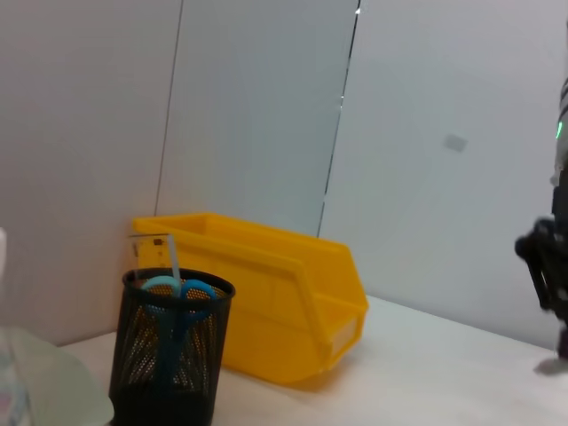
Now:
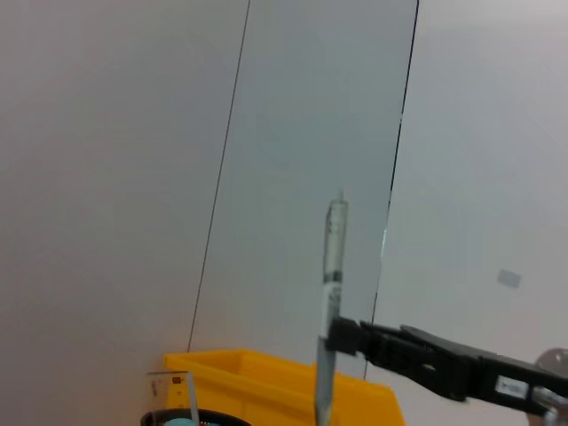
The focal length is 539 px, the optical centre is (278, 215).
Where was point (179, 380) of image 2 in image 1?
[160, 242]
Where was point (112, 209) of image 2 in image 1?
[69, 72]
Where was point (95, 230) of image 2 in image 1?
[54, 94]
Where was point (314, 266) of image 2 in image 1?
[273, 133]
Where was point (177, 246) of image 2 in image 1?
[139, 111]
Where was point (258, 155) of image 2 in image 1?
[217, 14]
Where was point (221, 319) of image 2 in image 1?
[185, 185]
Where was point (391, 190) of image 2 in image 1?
[350, 58]
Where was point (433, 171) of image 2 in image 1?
[392, 34]
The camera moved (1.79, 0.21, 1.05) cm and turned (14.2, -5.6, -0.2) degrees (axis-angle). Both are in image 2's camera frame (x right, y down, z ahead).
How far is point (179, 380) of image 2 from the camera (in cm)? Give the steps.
In image 1: (160, 242)
Lens distortion: small
Without the rotation = (160, 242) rotated by (-14.2, 5.6, 0.2) degrees = (210, 379)
Parallax in x = 210 − 179 = 31 px
Pixels from centre = 210 − 278 = -68 px
Depth = (focal length × move right − pixels from centre × move ahead) / parallax = (539 × 1.79 − (-68) × 1.05) / 31 = (964.81 − (-71.4)) / 31 = 1036.21 / 31 = 33.4 cm
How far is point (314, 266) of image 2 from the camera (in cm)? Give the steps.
In image 1: (273, 133)
Lens distortion: small
Without the rotation = (273, 133) rotated by (-14.2, 5.6, 0.2) degrees = (326, 267)
Parallax in x = 326 − 314 = 12 px
Pixels from centre = 326 − 278 = 48 px
Depth = (focal length × move right − pixels from centre × move ahead) / parallax = (539 × 1.79 − 48 × 1.05) / 12 = (964.81 − 50.4) / 12 = 914.41 / 12 = 76.2 cm
